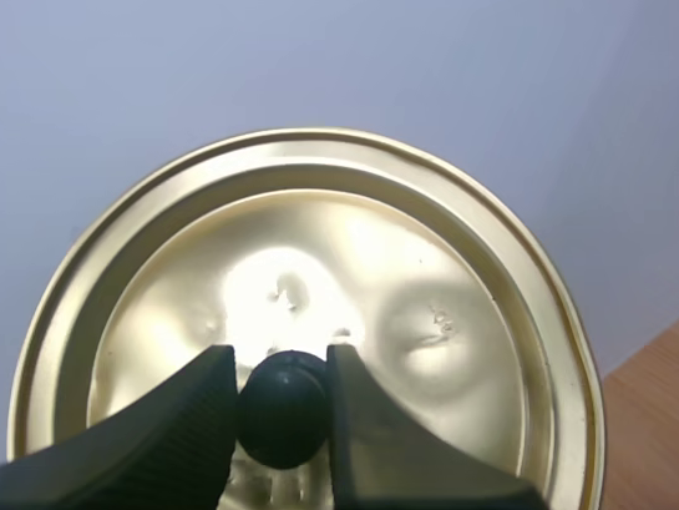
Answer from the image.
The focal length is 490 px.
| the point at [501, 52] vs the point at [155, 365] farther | the point at [501, 52] |
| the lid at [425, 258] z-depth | 150 millimetres |
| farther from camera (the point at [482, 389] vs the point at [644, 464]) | the point at [644, 464] |
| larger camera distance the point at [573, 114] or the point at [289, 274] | the point at [573, 114] |
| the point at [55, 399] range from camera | 144 millimetres |
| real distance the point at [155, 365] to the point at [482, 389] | 100 millimetres |
